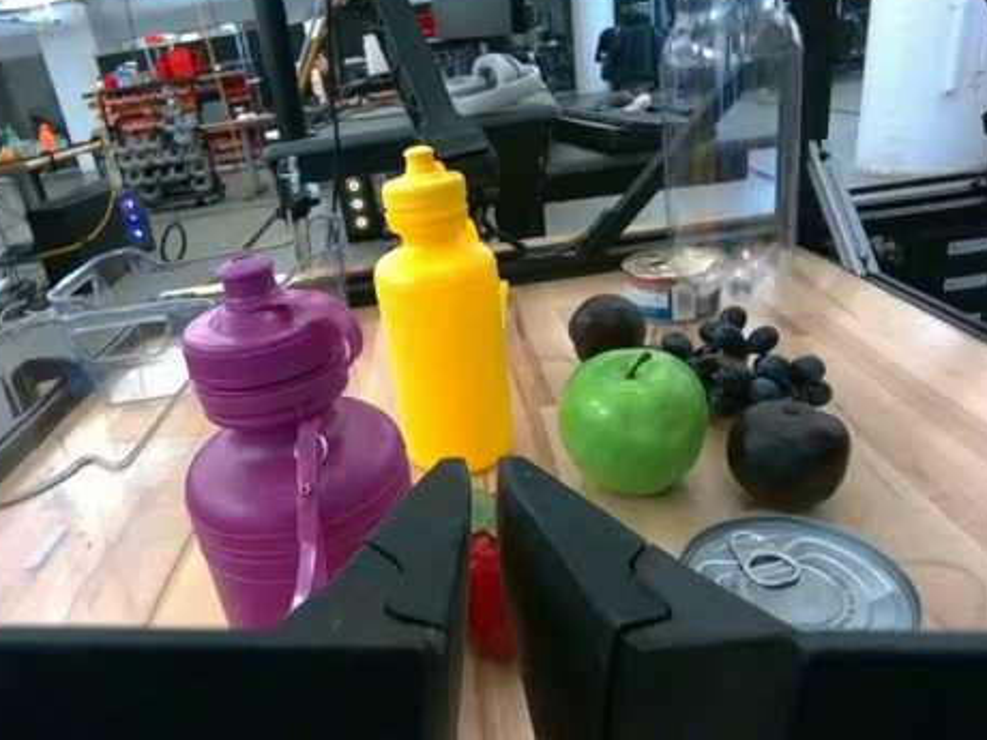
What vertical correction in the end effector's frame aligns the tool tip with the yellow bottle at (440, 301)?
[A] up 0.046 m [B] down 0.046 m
[B]

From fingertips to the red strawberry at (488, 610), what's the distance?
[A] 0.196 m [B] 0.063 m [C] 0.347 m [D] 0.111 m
[A]

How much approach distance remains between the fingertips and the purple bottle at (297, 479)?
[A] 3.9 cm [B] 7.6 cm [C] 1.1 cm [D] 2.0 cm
[B]

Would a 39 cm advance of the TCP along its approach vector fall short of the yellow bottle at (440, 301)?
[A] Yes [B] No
[B]

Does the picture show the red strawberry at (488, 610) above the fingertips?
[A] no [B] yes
[A]

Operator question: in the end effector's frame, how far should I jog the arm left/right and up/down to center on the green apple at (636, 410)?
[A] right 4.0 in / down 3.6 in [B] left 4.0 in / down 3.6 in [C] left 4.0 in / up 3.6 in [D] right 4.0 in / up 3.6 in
[A]

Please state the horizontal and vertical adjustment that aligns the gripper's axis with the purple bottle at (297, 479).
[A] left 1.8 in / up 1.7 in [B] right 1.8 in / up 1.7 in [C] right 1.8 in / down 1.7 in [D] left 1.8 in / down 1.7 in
[D]

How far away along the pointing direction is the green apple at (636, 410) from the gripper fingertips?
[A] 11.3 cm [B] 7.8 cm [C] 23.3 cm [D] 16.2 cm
[C]

